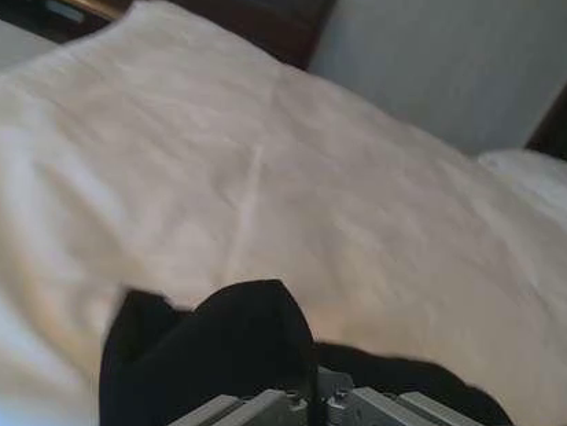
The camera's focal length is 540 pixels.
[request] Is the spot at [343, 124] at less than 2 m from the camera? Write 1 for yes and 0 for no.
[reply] 1
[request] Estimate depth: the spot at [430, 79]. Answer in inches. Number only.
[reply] 134.9
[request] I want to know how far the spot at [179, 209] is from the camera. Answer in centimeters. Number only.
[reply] 43.2
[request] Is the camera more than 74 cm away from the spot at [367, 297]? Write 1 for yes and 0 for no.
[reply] 0
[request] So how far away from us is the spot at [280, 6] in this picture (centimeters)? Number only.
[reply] 281.5
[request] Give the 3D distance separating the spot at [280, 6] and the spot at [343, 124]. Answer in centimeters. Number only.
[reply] 201.8
